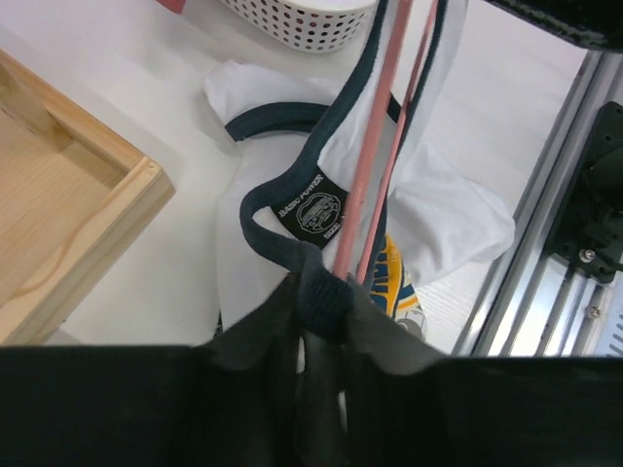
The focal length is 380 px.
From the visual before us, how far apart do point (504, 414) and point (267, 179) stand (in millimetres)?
283

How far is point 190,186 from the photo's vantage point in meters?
0.33

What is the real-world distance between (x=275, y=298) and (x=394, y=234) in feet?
0.76

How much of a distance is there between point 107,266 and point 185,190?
8.7cm

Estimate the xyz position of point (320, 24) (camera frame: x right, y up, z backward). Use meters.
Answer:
(0.004, 0.177, -0.320)

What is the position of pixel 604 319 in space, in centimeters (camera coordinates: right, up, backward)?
(27.2, -8.1, -35.4)

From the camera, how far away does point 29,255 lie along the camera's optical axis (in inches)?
11.44

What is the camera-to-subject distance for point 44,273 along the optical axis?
0.25 metres

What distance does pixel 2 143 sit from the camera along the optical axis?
30.7cm

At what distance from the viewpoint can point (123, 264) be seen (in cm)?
30.5

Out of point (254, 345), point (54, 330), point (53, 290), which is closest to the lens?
point (254, 345)

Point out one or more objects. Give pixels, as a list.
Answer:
- pink hanger (375, 136)

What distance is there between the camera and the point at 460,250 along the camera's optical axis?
1.020ft

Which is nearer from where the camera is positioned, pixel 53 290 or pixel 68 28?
pixel 53 290

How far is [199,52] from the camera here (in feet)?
1.18

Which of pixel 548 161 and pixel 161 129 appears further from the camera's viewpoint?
pixel 548 161

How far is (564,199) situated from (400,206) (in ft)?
0.59

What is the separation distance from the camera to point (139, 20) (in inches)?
14.15
